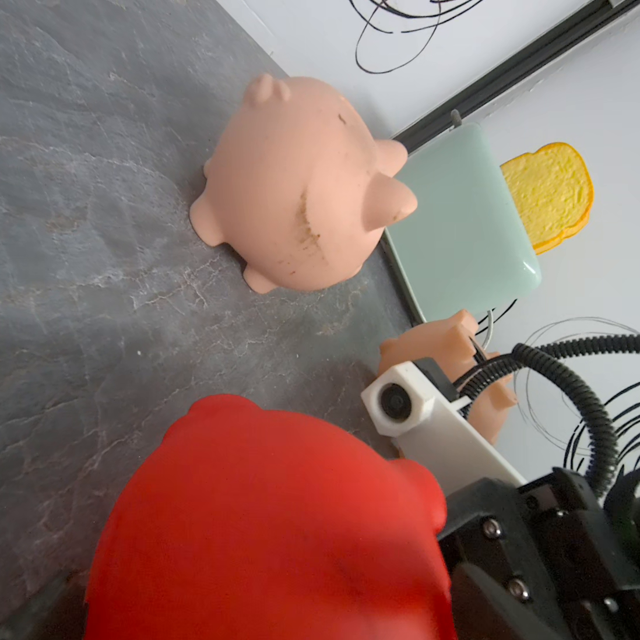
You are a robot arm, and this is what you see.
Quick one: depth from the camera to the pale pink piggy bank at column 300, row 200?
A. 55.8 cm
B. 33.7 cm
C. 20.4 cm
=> C
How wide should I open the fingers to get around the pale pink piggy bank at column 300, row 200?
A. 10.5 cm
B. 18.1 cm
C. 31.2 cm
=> A
